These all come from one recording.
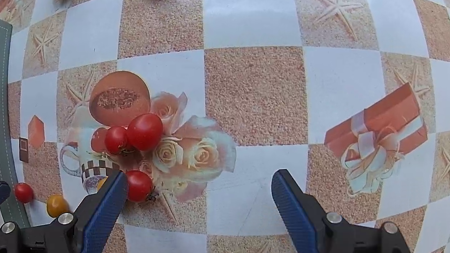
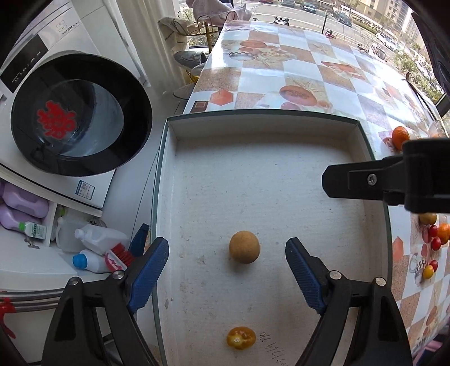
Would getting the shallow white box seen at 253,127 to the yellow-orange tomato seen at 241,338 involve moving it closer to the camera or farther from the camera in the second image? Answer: closer
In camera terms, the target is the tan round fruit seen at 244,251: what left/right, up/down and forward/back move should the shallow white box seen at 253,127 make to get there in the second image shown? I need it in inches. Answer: left 0.6 inches, down 4.3 inches, back 1.7 inches
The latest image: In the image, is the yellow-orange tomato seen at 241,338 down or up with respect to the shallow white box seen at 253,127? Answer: down
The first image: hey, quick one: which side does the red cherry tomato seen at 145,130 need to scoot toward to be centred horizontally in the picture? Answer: right
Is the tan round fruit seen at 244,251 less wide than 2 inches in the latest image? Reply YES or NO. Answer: YES
